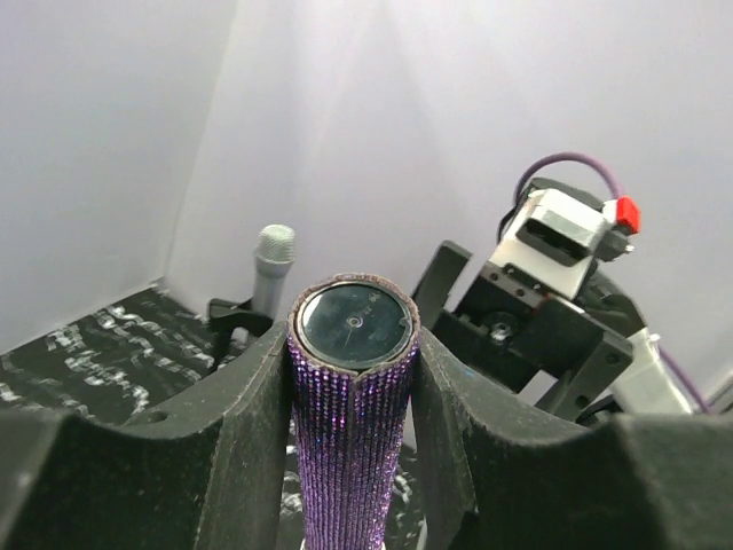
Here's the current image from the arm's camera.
Query: From this vantage point, how far off is the spot at (26, 209)? [cm]
Result: 64.1 cm.
Query: From this vantage point, how far off is the spot at (406, 250)? [cm]
Result: 82.6 cm.
Query: From this vantage point, how far off is the spot at (699, 201)? [cm]
Result: 64.3 cm.
Query: From this vantage point, how far off is the spot at (72, 172)? [cm]
Result: 68.0 cm.
